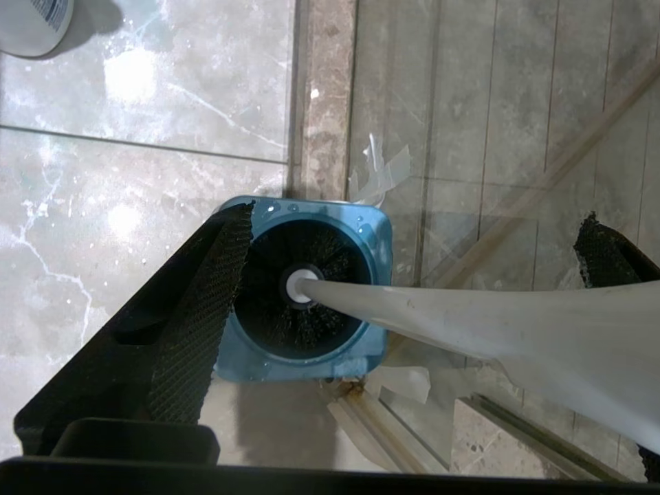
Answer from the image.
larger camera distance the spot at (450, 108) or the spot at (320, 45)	the spot at (450, 108)
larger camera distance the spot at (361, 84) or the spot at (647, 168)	the spot at (647, 168)
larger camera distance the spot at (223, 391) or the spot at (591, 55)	the spot at (591, 55)
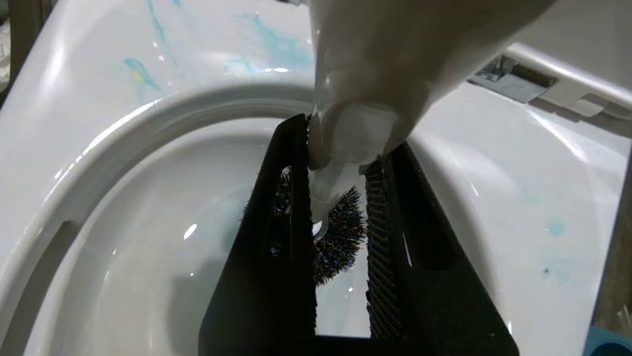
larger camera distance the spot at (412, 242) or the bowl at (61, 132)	the bowl at (61, 132)
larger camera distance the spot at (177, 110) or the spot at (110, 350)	the spot at (110, 350)
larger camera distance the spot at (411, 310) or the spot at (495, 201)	the spot at (495, 201)
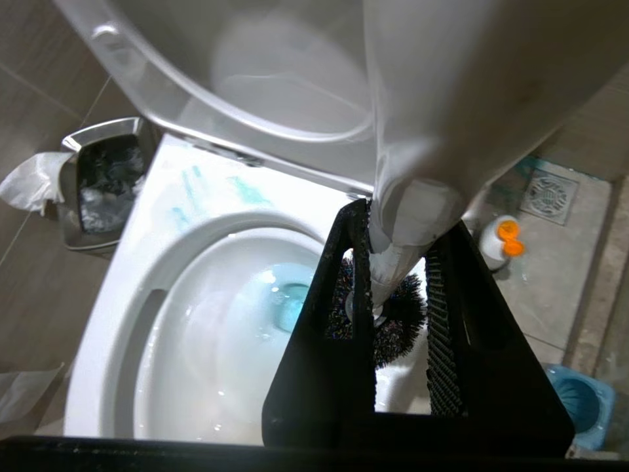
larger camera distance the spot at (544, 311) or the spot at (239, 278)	the spot at (544, 311)
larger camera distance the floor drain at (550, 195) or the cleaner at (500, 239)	the floor drain
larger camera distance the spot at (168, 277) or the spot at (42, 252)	the spot at (42, 252)
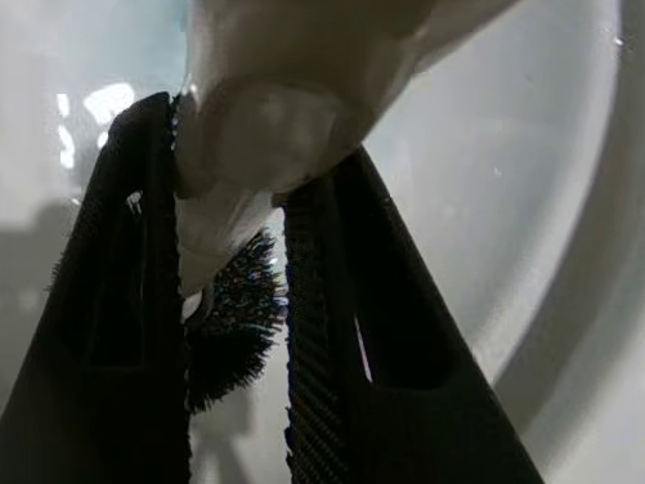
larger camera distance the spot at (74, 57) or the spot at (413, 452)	the spot at (74, 57)
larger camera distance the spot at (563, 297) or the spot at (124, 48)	the spot at (124, 48)
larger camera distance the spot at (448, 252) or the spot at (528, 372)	the spot at (448, 252)
